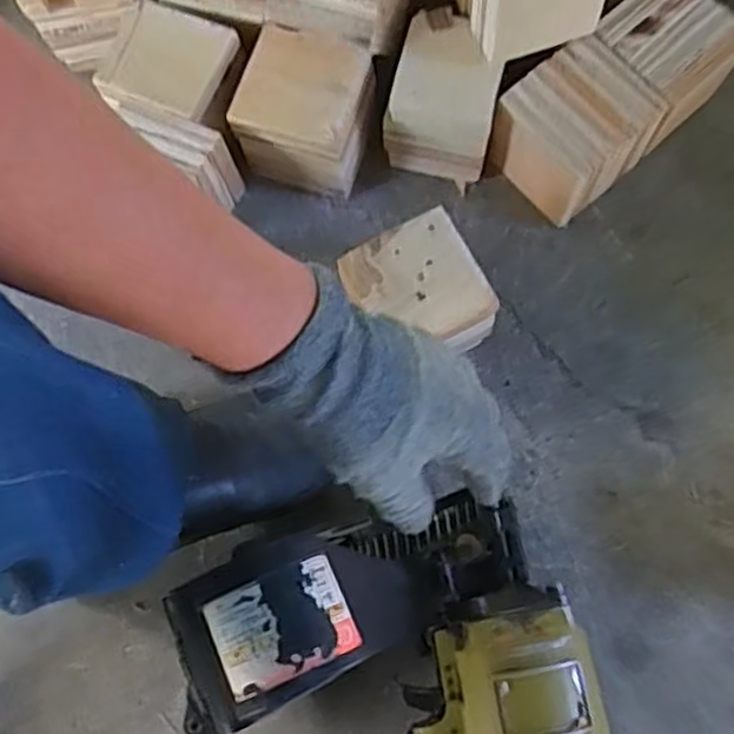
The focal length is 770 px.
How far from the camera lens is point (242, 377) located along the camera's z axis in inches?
13.66

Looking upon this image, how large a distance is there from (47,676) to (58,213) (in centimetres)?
48.3

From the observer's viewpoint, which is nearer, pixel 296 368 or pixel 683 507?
pixel 296 368

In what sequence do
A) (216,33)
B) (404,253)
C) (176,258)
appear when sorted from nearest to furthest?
(176,258) → (404,253) → (216,33)

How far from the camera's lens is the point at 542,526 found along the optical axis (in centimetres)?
62.5

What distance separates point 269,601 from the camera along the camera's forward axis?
495 mm

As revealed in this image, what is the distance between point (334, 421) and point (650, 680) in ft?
1.27

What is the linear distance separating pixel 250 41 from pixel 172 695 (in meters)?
0.54

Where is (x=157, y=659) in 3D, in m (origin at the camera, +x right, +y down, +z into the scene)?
(-0.168, 0.234, 0.617)

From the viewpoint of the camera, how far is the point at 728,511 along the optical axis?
0.62m

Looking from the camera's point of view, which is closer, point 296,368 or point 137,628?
point 296,368

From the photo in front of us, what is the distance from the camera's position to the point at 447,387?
38.3 centimetres

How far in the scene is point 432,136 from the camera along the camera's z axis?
644 mm

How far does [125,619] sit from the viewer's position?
2.049 ft

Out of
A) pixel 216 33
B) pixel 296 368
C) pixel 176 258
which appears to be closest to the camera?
pixel 176 258

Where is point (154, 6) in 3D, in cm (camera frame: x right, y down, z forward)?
(-18.1, -30.8, 67.2)

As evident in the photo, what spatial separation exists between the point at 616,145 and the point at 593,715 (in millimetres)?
426

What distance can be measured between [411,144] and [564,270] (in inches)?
6.86

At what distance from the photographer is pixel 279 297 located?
343 mm

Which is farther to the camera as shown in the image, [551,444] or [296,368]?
[551,444]

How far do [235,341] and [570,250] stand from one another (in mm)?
439

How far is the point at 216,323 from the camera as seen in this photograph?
0.33m

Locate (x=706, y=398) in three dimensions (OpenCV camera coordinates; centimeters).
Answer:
(28.8, 2.7, 64.6)
